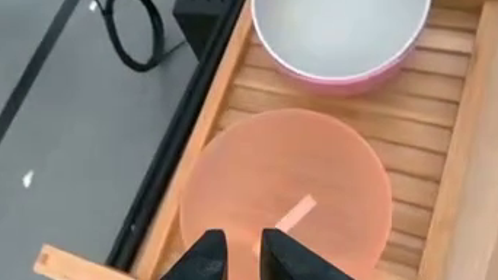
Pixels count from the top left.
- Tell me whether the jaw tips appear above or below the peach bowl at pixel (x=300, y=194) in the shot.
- below
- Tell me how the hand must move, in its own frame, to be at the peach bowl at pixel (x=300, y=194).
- right: 75 mm, down: 119 mm and forward: 312 mm
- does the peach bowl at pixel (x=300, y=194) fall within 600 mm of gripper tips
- yes
